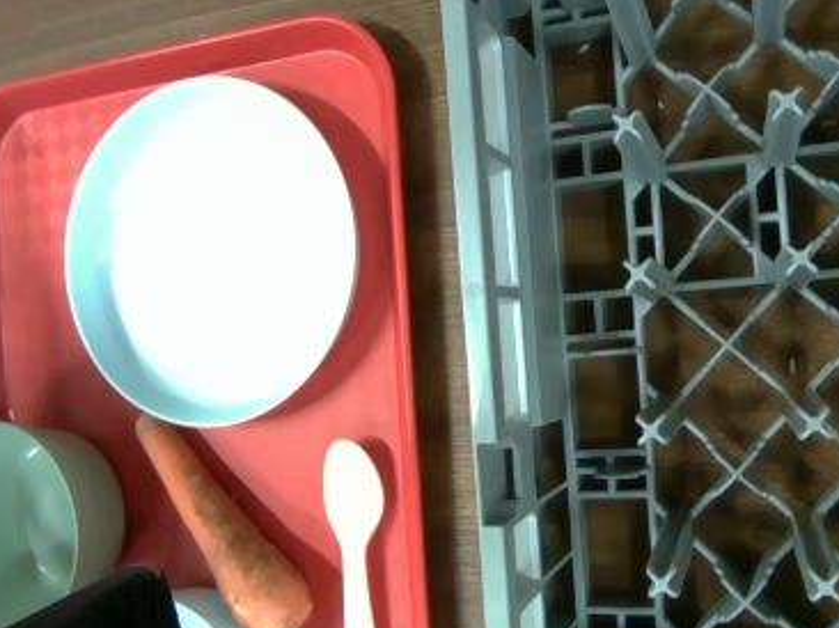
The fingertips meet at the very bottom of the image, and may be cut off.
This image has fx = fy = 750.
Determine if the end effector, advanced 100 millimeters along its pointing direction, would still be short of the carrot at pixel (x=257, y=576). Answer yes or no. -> Yes.
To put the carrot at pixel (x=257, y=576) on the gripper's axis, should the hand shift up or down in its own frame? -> Move down.
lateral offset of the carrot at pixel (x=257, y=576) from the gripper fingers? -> That's 131 millimeters to the left.
